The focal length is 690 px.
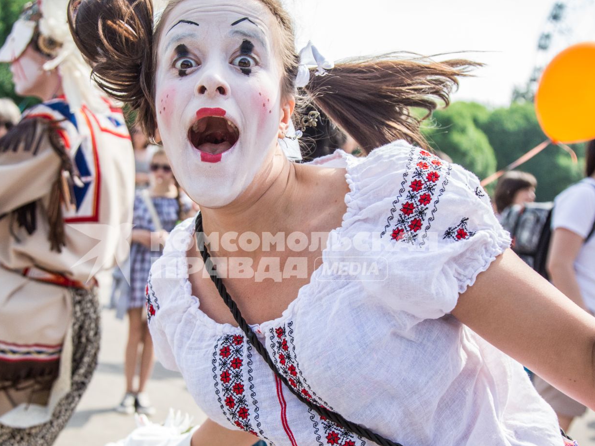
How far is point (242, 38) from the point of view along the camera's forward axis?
147cm

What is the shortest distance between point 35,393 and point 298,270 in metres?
1.61

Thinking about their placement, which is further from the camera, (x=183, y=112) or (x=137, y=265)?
(x=137, y=265)

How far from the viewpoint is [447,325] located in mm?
1275

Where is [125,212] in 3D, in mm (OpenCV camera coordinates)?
(-687, -43, 2741)

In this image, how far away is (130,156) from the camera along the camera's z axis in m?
2.76

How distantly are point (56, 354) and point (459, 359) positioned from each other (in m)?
1.73

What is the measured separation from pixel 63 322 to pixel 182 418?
653mm

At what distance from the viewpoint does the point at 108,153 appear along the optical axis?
2.59 m

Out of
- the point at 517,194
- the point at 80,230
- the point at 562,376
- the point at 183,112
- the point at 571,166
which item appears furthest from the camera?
the point at 571,166

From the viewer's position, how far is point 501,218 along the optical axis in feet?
14.5

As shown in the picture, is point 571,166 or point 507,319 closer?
point 507,319

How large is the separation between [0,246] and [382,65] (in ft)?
5.19

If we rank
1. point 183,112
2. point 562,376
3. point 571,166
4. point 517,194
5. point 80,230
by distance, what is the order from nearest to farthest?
point 562,376, point 183,112, point 80,230, point 517,194, point 571,166

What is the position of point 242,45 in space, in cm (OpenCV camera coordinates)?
(-12, -37, 147)

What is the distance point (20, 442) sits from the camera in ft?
8.02

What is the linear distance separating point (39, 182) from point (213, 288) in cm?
117

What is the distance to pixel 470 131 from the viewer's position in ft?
75.7

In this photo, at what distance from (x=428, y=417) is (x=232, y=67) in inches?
31.2

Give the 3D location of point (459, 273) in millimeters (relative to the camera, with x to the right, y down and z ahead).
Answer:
(270, 85, 1178)

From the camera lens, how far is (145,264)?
16.0ft

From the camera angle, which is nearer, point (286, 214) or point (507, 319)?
point (507, 319)

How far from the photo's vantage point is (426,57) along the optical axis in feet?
5.33
